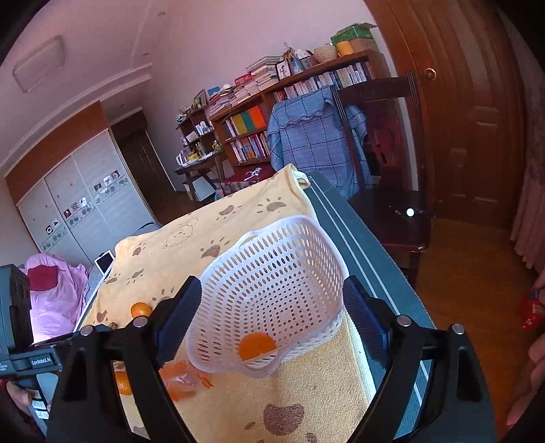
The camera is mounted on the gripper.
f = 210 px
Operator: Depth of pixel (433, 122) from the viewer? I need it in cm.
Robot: Pixel (433, 122) sits about 81.0 cm away.
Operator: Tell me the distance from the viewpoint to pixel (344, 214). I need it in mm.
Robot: It's roughly 375 mm from the lens.
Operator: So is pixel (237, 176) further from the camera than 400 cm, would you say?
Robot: No.
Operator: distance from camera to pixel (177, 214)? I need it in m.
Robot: Pixel (177, 214) sits about 3.477 m away.
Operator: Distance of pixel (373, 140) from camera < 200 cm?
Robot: Yes.
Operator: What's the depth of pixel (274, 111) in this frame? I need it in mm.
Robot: About 1132 mm from the camera.
